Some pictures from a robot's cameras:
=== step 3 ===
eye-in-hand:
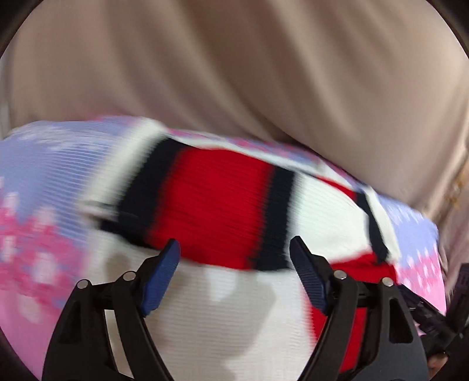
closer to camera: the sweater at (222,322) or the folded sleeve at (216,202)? the sweater
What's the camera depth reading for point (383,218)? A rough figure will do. 28 cm
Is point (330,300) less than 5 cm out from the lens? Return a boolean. false
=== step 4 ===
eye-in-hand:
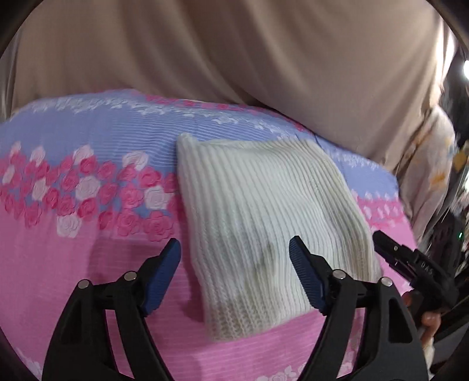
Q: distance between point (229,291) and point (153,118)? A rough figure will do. 29 cm
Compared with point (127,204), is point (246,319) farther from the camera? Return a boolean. false
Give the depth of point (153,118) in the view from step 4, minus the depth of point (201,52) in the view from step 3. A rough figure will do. 5 cm
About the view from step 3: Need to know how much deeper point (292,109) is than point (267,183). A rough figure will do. 4 cm
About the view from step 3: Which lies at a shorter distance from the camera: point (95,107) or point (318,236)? point (318,236)
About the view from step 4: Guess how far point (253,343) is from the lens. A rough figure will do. 14 cm
